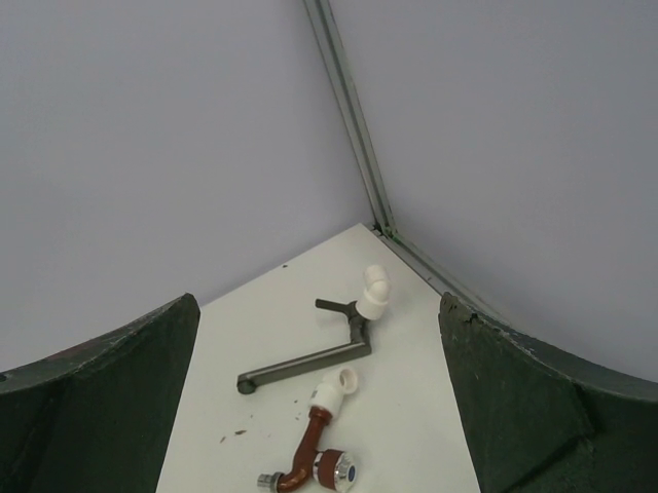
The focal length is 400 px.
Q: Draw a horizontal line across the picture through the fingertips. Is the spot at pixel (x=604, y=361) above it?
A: no
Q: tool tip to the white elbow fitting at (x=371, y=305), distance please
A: 38.7 cm
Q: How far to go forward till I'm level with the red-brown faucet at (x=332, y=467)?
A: 1.0 cm
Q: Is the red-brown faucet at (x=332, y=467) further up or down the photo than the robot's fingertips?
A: down
